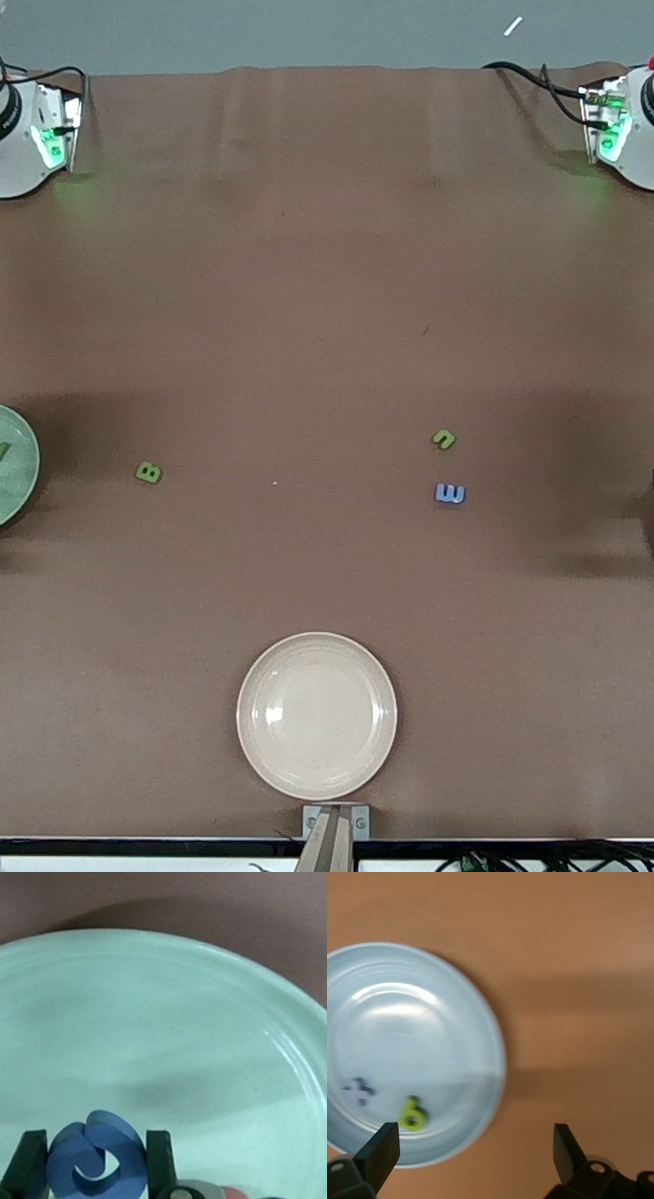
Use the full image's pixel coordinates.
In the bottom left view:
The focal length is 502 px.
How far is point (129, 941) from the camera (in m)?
0.147
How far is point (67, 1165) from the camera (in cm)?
14.5
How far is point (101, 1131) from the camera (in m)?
0.143
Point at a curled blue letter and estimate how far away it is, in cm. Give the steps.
Location: (95, 1164)
Endpoints: (52, 1193), (141, 1142)
Span in the image = sqrt((141 - 52)**2 + (1193 - 1142)**2) = 103 px
True span ~ 3.1 cm
Distance = focal length * true span / span in the image = 502 * 3.1 / 103 = 15.1 cm
